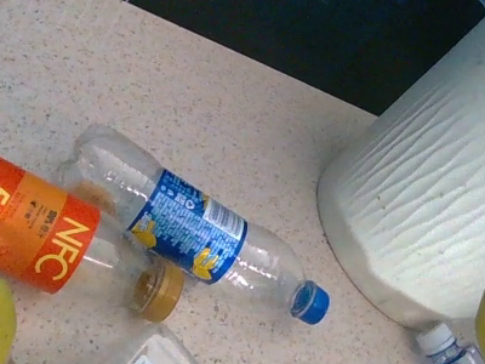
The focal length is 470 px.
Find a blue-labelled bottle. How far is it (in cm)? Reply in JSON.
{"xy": [184, 226], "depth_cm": 33.0}
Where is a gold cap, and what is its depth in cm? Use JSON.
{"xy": [160, 284], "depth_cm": 30.6}
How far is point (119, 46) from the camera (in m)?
0.49
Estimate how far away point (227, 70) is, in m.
0.58
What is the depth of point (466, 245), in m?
0.40
